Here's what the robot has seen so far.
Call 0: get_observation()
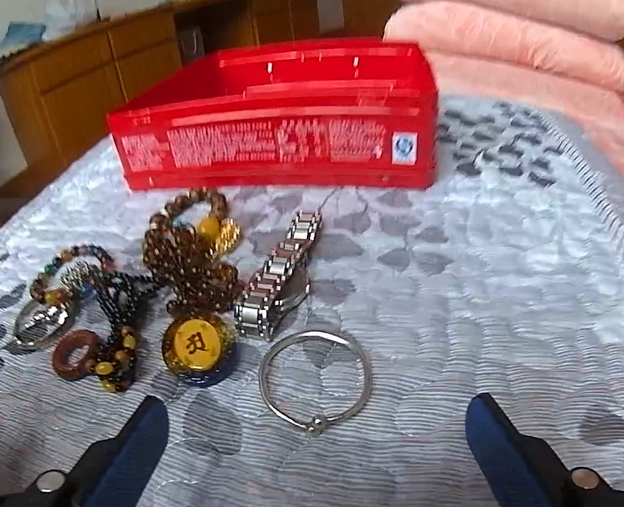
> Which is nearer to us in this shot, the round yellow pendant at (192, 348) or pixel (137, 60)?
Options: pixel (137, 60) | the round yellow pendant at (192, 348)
the round yellow pendant at (192, 348)
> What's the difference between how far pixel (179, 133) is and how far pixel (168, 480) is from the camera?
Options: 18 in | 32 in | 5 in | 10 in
5 in
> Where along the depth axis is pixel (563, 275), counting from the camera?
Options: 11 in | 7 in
7 in
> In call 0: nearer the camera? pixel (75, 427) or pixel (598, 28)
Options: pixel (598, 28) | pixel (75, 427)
pixel (75, 427)
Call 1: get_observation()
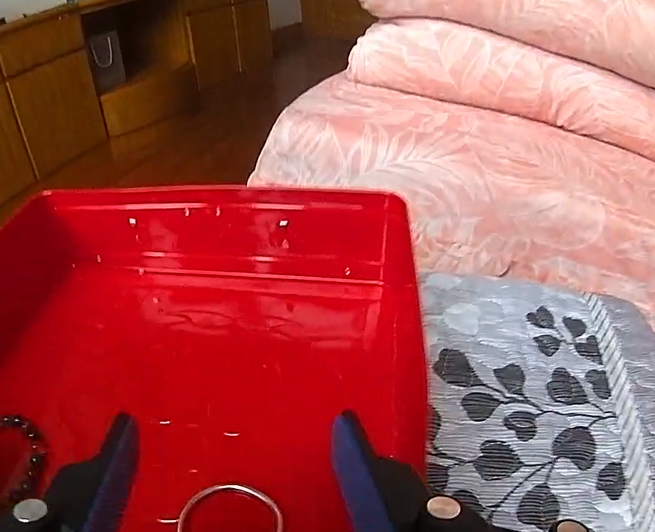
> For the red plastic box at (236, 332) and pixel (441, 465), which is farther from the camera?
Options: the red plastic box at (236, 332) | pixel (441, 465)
the red plastic box at (236, 332)
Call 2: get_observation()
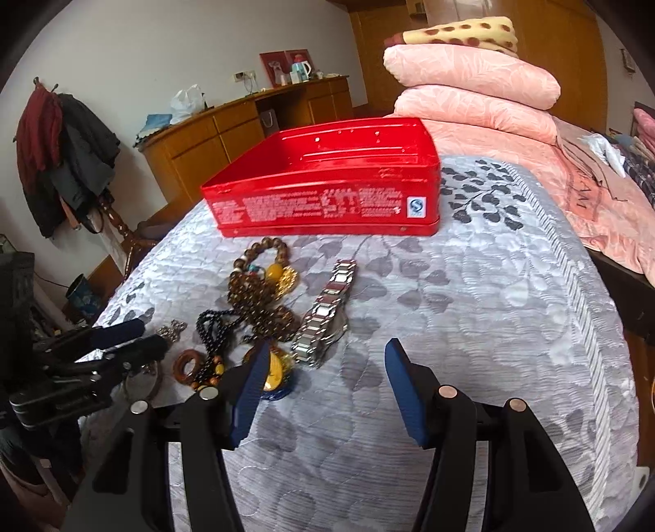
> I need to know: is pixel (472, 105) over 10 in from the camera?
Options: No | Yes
Yes
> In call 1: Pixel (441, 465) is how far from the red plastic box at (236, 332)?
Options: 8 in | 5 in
5 in
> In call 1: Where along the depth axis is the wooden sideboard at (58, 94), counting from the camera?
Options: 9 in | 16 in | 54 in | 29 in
54 in
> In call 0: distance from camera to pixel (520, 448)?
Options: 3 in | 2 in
3 in
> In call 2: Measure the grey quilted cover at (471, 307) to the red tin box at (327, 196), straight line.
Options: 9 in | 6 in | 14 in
6 in
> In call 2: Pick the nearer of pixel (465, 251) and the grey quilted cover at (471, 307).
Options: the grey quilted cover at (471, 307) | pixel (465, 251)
the grey quilted cover at (471, 307)
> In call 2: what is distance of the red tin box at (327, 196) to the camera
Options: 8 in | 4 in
8 in
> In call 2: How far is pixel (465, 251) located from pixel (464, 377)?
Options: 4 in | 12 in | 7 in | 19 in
4 in
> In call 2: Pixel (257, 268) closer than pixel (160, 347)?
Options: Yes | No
No
